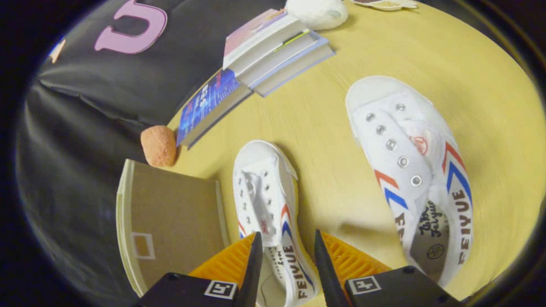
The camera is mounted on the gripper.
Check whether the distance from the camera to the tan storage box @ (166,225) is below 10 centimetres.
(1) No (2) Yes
1
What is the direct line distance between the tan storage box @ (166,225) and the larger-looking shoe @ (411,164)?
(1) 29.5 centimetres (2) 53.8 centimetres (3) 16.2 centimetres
1
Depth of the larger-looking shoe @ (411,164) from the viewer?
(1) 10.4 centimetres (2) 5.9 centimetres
1
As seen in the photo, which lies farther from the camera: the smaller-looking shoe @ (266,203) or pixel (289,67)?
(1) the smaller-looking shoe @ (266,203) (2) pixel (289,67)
2
